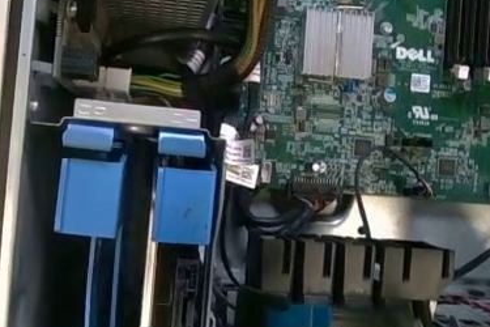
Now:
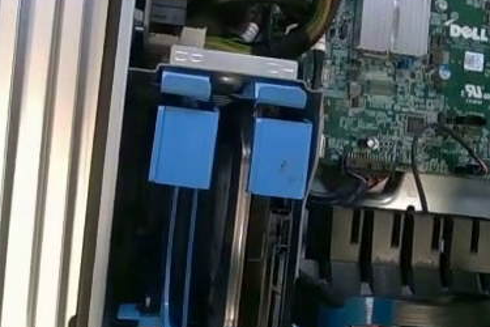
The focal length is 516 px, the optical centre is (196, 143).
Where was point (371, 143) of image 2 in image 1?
[317, 167]
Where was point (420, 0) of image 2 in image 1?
[363, 24]
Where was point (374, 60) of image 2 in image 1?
[320, 85]
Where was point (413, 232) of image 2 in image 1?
[344, 261]
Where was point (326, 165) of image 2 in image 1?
[273, 189]
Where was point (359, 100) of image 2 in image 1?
[306, 124]
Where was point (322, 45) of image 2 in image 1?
[256, 76]
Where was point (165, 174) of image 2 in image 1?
[70, 225]
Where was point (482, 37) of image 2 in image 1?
[429, 58]
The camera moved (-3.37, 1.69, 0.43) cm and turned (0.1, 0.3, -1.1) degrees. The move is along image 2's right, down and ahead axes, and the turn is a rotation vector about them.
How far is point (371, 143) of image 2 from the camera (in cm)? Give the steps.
Match in image 1: (317, 167)
Lens distortion: small
Corrected for the turn = (317, 167) rotated by (-0.1, -0.3, 1.1) degrees = (314, 170)
Parallax in x = 314 - 371 = -57 px
Pixels from centre = 314 - 196 = 118 px
Depth = (focal length * move right - pixels from centre * move ahead) / parallax = (516 * (-3.37) - 118 * 0.43) / (-57) = (-1738.92 - 50.74) / (-57) = -1789.66 / (-57) = 31.4 cm
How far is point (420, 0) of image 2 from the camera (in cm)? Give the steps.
Match in image 1: (363, 24)
Lens distortion: small
Corrected for the turn = (363, 24) rotated by (-0.1, -0.3, 1.1) degrees = (362, 28)
Parallax in x = 362 - 420 = -58 px
Pixels from centre = 362 - 196 = 166 px
Depth = (focal length * move right - pixels from centre * move ahead) / parallax = (516 * (-3.37) - 166 * 0.43) / (-58) = (-1738.92 - 71.38) / (-58) = -1810.3 / (-58) = 31.2 cm
